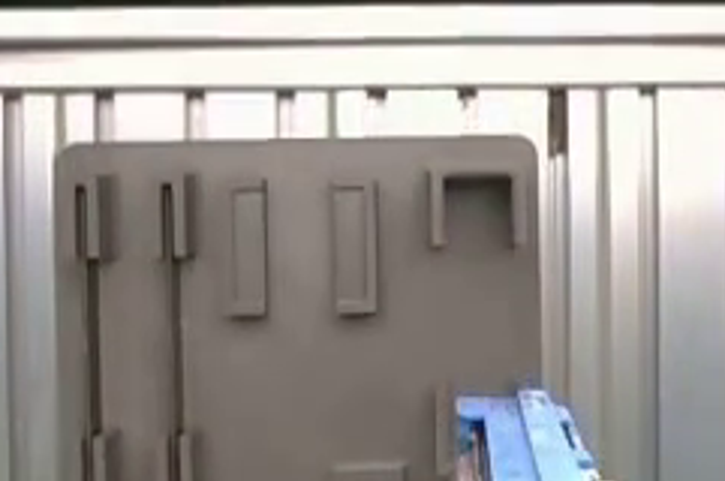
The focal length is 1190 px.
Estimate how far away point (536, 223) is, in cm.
52.1
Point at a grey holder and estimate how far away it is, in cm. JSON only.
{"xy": [284, 308], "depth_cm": 51.4}
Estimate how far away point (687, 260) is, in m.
0.529
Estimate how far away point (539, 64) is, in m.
0.525
